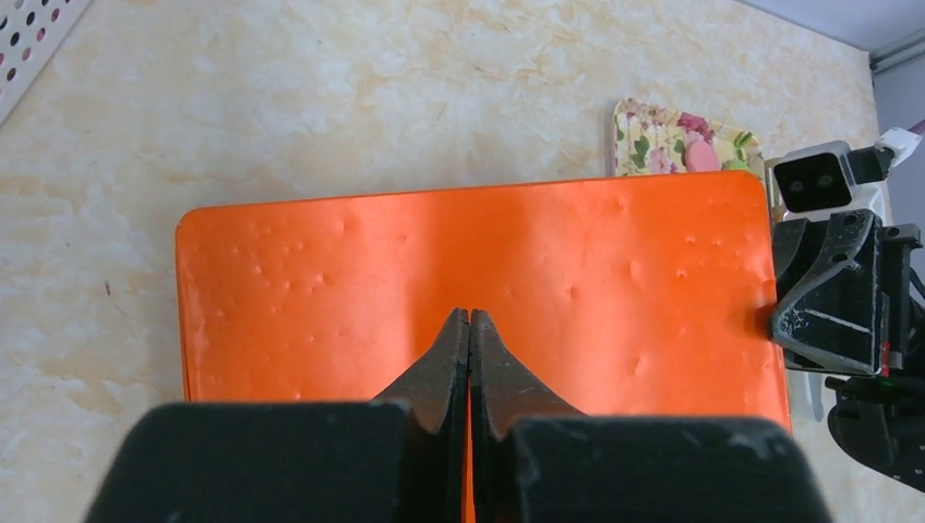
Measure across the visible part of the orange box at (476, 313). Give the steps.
True span ≈ 31.4 cm
Endpoints: (181, 328), (775, 298)
Span in the image = √((775 - 181)² + (328 - 298)²) = 595 px
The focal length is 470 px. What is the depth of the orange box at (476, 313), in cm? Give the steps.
Depth = focal length × true span / span in the image = 470 × 31.4 / 595 = 24.8 cm
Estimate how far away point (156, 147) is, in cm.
31.0
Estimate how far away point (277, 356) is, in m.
0.23
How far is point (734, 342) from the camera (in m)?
0.25
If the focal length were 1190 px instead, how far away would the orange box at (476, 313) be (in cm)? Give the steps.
Depth = focal length × true span / span in the image = 1190 × 31.4 / 595 = 62.8 cm
